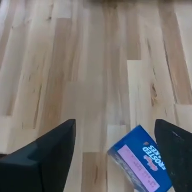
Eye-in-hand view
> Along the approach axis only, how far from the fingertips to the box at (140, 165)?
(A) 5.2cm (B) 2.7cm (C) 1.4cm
A
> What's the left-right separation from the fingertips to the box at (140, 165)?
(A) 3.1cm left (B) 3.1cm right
B
